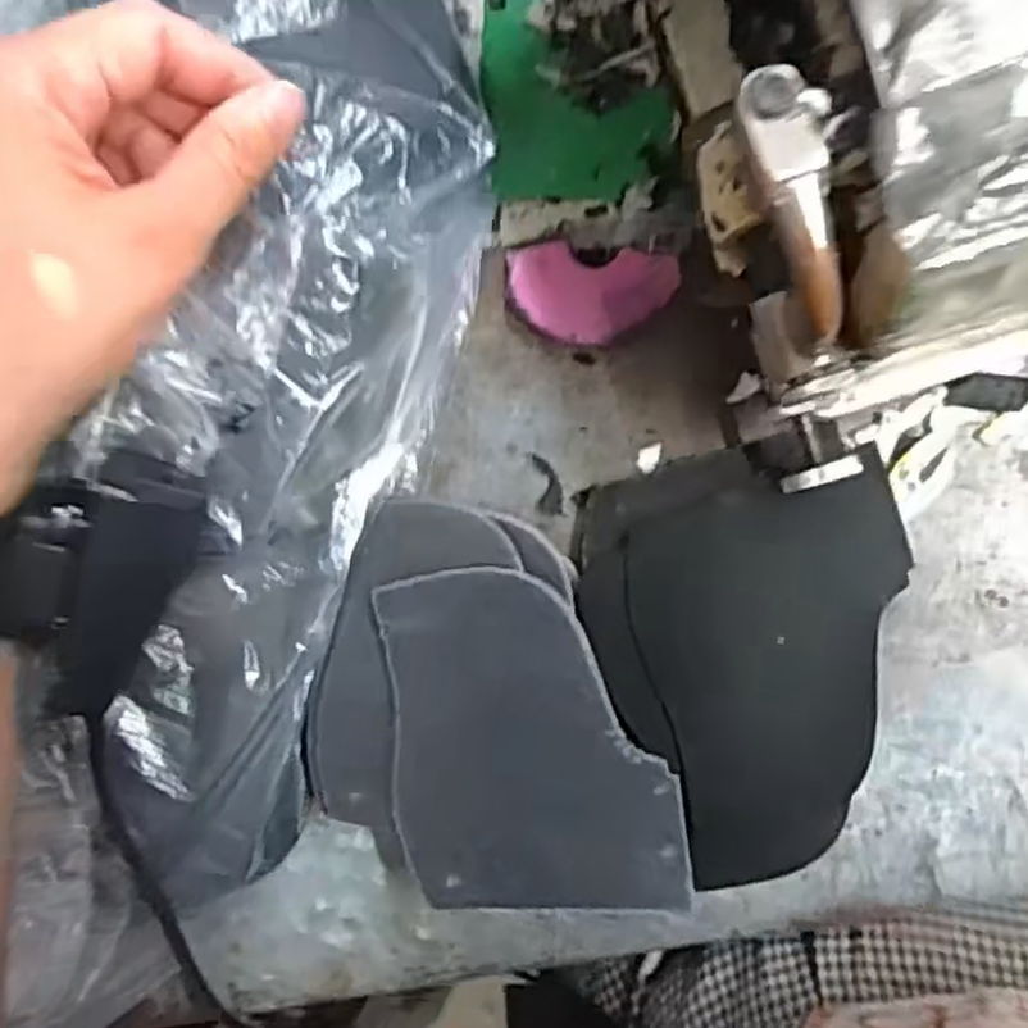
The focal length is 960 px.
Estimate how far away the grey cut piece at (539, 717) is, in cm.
31.5
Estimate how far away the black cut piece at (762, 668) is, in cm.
32.0
